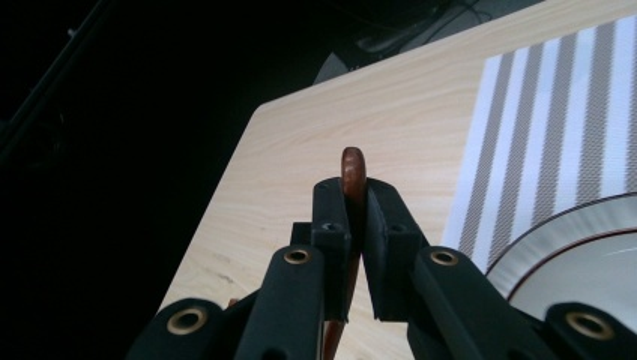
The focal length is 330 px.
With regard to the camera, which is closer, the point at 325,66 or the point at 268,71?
the point at 268,71

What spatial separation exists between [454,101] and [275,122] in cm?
34.7

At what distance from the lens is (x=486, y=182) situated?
25.5 centimetres

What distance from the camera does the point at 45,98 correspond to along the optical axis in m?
0.901

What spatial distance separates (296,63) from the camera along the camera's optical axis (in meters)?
1.447

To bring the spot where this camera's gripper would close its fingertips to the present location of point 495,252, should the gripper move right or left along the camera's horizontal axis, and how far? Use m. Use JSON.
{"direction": "right", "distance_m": 0.115}

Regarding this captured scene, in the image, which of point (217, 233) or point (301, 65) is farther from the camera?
point (301, 65)

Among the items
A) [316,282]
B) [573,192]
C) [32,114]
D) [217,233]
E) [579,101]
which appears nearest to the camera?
[316,282]

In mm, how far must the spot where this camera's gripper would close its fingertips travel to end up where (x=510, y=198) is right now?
181

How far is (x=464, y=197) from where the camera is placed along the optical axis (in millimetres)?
263

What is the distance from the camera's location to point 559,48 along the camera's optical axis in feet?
0.865

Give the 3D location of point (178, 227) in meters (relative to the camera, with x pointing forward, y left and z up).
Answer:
(1.171, 0.503, -0.171)

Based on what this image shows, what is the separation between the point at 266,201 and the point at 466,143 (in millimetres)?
293

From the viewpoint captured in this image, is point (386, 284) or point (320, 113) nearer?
point (386, 284)

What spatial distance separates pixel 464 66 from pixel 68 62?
1.065m

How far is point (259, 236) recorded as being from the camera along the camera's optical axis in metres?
0.455

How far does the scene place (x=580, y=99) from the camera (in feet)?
0.766

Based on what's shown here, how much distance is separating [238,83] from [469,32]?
107.9 cm

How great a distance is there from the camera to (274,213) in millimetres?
455

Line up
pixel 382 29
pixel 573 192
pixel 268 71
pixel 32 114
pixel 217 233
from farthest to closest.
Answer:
pixel 382 29
pixel 268 71
pixel 32 114
pixel 217 233
pixel 573 192

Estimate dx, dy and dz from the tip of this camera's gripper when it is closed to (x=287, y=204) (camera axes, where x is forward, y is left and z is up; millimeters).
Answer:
(329, 50, -27)

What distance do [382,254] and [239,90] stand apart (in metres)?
1.315

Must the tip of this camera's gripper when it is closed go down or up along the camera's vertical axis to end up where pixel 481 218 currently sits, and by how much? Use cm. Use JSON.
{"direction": "down", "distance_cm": 2.2}

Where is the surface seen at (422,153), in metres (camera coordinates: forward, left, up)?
(0.315, -0.101, 0.025)

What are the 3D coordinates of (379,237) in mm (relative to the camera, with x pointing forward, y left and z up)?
(80, -15, -14)

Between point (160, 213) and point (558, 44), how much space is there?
45.77 inches

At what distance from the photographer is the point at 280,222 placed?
43.2cm
